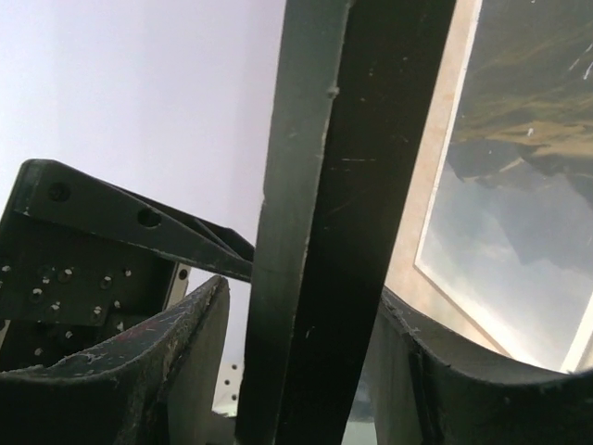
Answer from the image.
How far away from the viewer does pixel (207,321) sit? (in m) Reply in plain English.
Measured from the camera, pixel (207,321) is 0.113 m away.
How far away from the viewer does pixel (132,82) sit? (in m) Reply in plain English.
Measured from the camera, pixel (132,82) is 0.675 m away.
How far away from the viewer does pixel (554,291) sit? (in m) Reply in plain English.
Measured from the camera, pixel (554,291) is 0.380 m away.
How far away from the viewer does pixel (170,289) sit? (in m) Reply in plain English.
Measured from the camera, pixel (170,289) is 0.200 m away.
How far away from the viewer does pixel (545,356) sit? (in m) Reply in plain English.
Measured from the camera, pixel (545,356) is 0.385 m away.
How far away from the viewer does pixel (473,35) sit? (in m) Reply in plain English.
Measured from the camera, pixel (473,35) is 0.529 m away.
